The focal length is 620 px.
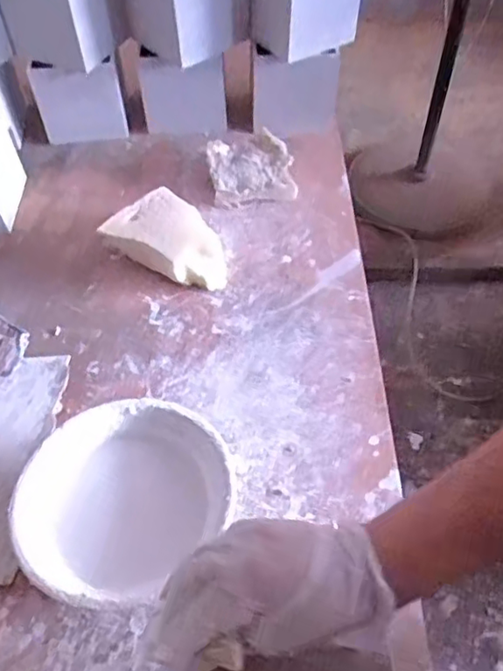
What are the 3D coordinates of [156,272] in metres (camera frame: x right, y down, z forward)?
(-0.110, -0.073, 0.718)

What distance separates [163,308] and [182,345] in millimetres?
59

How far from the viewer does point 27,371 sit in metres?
0.628

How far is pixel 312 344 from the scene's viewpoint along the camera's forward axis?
643mm

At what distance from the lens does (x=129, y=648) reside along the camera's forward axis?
0.462 m

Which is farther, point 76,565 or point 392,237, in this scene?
point 392,237

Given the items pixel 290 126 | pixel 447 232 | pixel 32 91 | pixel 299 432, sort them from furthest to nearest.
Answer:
pixel 447 232, pixel 290 126, pixel 32 91, pixel 299 432

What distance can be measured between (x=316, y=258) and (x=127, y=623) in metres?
0.435

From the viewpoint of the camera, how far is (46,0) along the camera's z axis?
0.768m

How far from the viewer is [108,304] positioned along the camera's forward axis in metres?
0.691

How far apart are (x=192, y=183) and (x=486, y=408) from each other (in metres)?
0.838

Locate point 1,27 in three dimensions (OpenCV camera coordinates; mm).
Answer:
(-326, -401, 819)

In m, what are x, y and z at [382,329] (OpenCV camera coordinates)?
(0.303, -0.014, 1.430)

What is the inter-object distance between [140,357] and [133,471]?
146 mm

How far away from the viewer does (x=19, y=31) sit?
816 mm

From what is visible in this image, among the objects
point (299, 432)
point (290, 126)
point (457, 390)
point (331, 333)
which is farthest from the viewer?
point (457, 390)

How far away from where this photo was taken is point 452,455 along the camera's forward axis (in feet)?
4.081

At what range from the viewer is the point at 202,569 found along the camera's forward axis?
334 millimetres

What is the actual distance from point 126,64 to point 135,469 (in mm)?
586

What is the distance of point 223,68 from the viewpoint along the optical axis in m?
0.845

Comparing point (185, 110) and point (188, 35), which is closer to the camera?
point (188, 35)

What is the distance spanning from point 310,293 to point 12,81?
0.538 metres

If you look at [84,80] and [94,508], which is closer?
[94,508]
